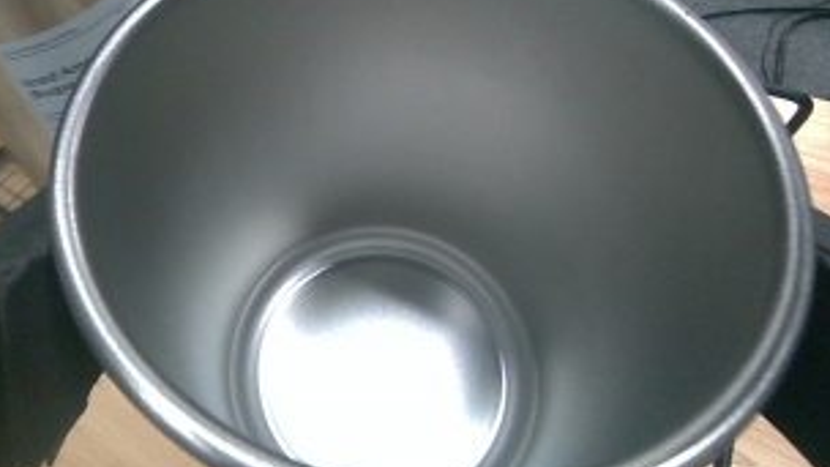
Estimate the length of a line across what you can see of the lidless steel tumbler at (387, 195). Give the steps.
True size ≈ 8.2 cm
Endpoints: (55, 195), (806, 195)
Size in the image = 806 - 55 = 751 px
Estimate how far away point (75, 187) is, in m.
0.07
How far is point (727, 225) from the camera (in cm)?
7.4
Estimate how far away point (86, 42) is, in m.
0.22
